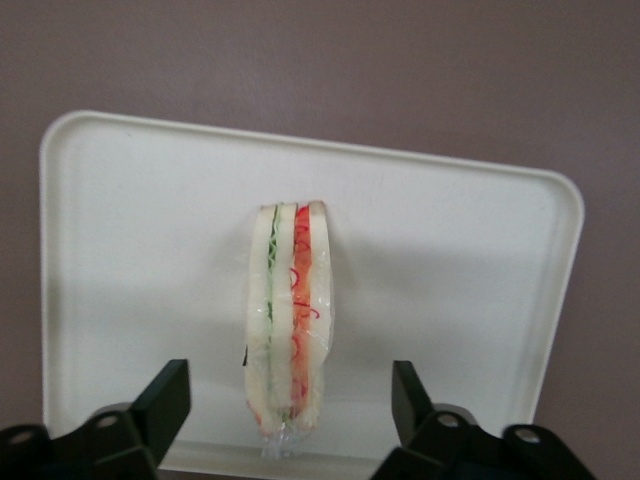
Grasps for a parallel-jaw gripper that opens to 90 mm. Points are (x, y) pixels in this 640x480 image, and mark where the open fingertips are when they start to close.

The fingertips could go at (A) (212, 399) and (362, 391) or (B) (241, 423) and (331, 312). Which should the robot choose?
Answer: A

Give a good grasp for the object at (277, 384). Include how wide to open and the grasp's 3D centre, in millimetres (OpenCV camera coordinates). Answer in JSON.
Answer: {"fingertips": [[223, 328], [353, 332]], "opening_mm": 76, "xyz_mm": [-20, 50, 227]}

